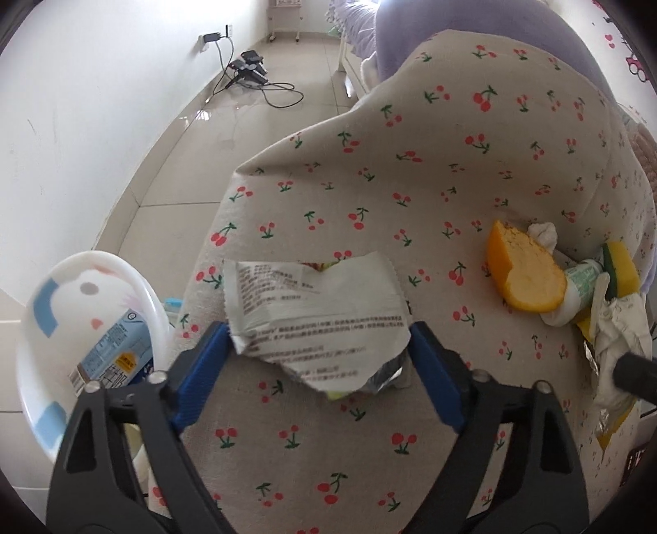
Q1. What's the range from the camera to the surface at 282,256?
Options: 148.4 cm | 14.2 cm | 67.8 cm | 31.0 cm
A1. 14.2 cm

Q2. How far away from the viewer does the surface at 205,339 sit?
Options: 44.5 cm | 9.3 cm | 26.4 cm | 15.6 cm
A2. 9.3 cm

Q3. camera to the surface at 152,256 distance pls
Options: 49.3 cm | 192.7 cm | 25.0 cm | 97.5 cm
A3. 49.3 cm

